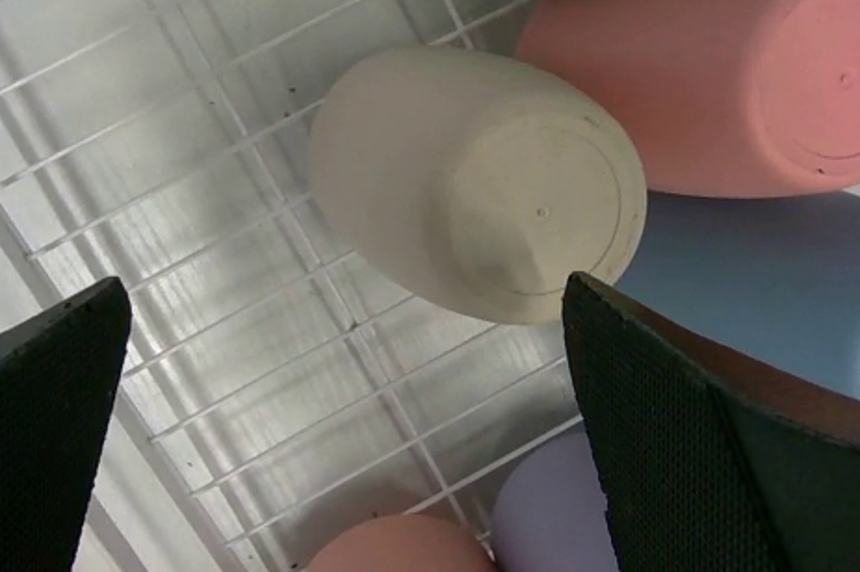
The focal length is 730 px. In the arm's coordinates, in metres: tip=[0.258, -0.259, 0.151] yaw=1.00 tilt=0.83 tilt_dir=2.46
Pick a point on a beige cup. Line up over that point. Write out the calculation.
Beige cup: pixel (469, 169)
Spot straight below the gripper: (302, 226)
Offset right in the picture ≈ 0.028 m
Offset up in the picture ≈ 0.024 m
Picture right, in the arm's axes = (cos(yaw), sin(yaw)) = (cos(1.00), sin(1.00)) = (0.540, 0.841)
Picture up, in the arm's axes = (-sin(yaw), cos(yaw)) = (-0.841, 0.540)
Move = offset right × picture right + offset up × picture up = 0.028 × (0.540, 0.841) + 0.024 × (-0.841, 0.540) = (-0.005, 0.037) m
Goal = tip + move = (0.258, -0.259) + (-0.005, 0.037) = (0.253, -0.222) m
Length of the move = √((-0.005)² + 0.037²) = 0.037 m
Lined up already (within 0.02 m)? 0.037 ≥ 0.02, so no
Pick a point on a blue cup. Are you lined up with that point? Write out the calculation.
Blue cup: pixel (814, 285)
Spot straight below the gripper: (302, 226)
Offset right in the picture ≈ 0.127 m
Offset up in the picture ≈ -0.007 m
Picture right, in the arm's axes = (cos(yaw), sin(yaw)) = (cos(1.00), sin(1.00)) = (0.540, 0.841)
Picture up, in the arm's axes = (-sin(yaw), cos(yaw)) = (-0.841, 0.540)
Move = offset right × picture right + offset up × picture up = 0.127 × (0.540, 0.841) + (-0.007) × (-0.841, 0.540) = (0.074, 0.103) m
Goal = tip + move = (0.258, -0.259) + (0.074, 0.103) = (0.332, -0.156) m
Length of the move = √(0.074² + 0.103²) = 0.127 m
Lined up (within 0.02 m)? 0.127 ≥ 0.02, so no
